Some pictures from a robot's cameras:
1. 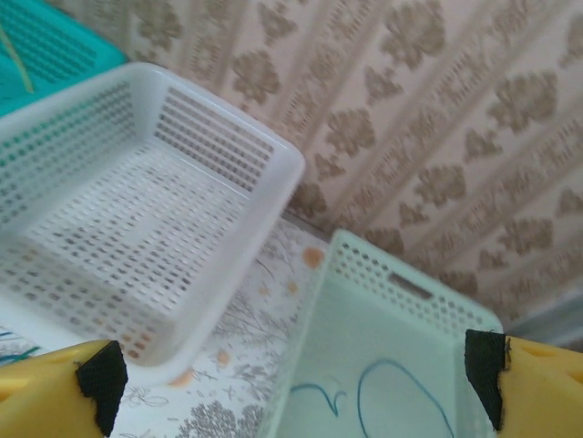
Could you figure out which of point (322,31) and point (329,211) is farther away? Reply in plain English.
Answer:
Probably point (329,211).
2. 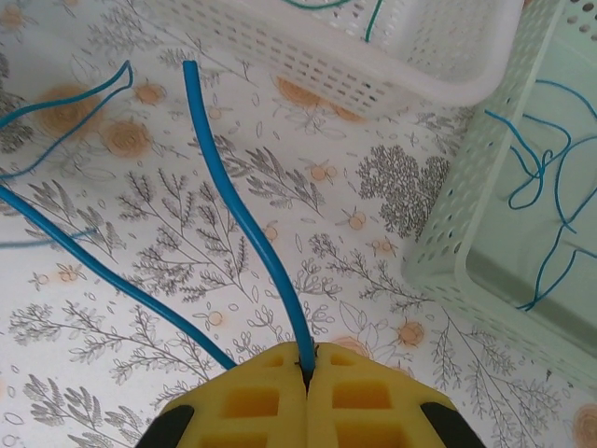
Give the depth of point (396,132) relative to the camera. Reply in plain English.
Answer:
Its depth is about 30 centimeters.
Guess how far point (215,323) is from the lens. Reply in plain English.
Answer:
Roughly 24 centimeters from the viewpoint.
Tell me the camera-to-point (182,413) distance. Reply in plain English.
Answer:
6 centimeters, roughly.
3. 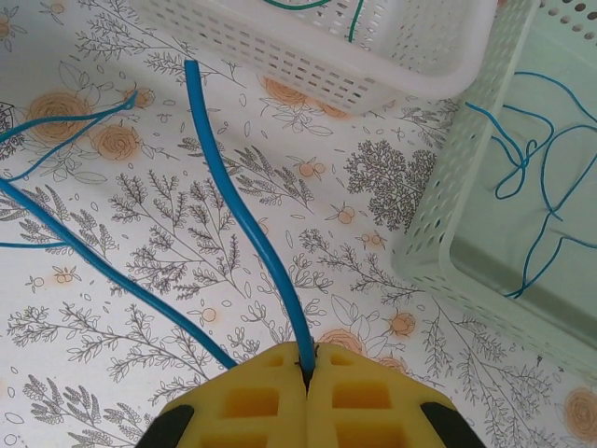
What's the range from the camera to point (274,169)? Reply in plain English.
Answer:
It's about 28 centimeters away.
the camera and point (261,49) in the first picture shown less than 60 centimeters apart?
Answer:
Yes.
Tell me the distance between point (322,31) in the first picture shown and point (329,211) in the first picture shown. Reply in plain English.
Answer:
About 26 centimeters.
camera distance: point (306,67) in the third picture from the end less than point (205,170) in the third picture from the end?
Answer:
Yes.
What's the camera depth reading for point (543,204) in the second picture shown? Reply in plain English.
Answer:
Estimated at 32 centimeters.
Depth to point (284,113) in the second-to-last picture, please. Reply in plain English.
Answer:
The camera is 28 centimeters from point (284,113) in the second-to-last picture.
